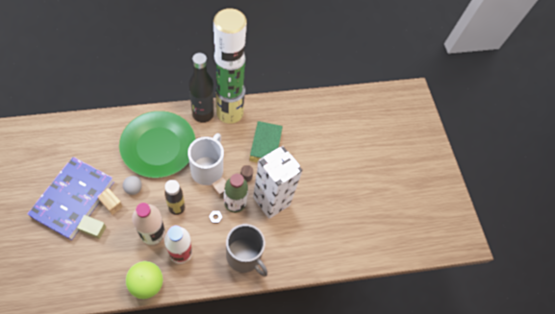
Camera-to-can at [229, 38] range?
(A) 0.271 m
(B) 0.512 m
(C) 0.968 m
-> C
In three-dimensional space, how far apart are the block at [91, 227] and the can at [229, 38]?
(A) 0.534 m
(B) 0.327 m
-> A
How far off is the block at [91, 227] from whoever took this picture?
(A) 1.060 m
(B) 0.670 m
-> A
What's the camera depth reading for pixel [218, 193]?
(A) 1.138 m
(B) 3.464 m
(C) 0.652 m
(D) 1.985 m
-> A
Need depth of pixel [146, 163] from the camera.
(A) 1.701 m
(B) 1.176 m
-> B
How far is it from pixel [157, 168] over to the bottle at [178, 245]?
(A) 0.268 m
(B) 0.576 m
-> A
